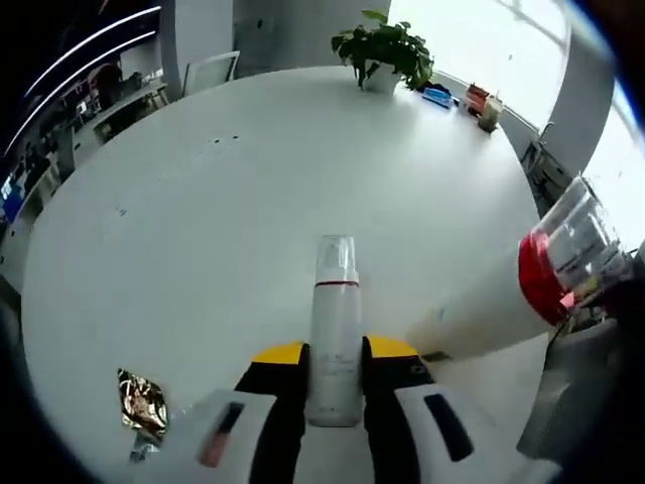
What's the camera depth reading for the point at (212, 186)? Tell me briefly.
It's about 24.1 centimeters away.
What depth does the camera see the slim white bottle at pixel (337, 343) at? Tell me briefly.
9.9 centimeters.
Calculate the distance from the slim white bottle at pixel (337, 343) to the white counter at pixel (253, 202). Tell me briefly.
Around 18.4 centimeters, point to point.
